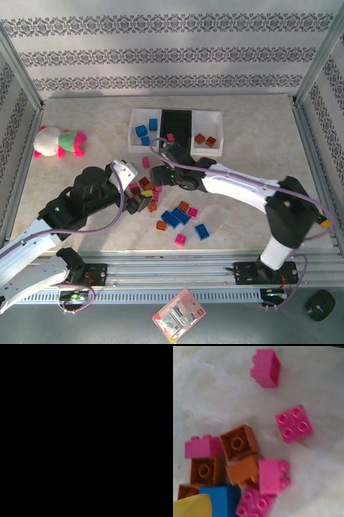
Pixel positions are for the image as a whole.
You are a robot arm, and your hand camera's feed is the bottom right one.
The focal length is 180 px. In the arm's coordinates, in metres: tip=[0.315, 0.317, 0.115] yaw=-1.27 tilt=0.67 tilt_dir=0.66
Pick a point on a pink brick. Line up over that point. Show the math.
Pink brick: at (272, 476)
Spot straight below the gripper: (308, 483)
Error right in the picture ≈ -0.029 m
Error up in the picture ≈ 0.009 m
Picture right, in the arm's axes = (cos(yaw), sin(yaw)) = (cos(-1.27), sin(-1.27)) = (0.296, -0.955)
Picture up, in the arm's axes = (-sin(yaw), cos(yaw)) = (0.955, 0.296)
Move = error right × picture right + error up × picture up = -0.029 × (0.296, -0.955) + 0.009 × (0.955, 0.296) = (0.000, 0.030) m
New position = tip + move = (0.315, 0.317) + (0.000, 0.030) = (0.315, 0.347) m
Distance to move = √(0.000² + 0.030²) = 0.030 m
Lined up before moving (within 0.02 m)? 0.030 ≥ 0.02, so no
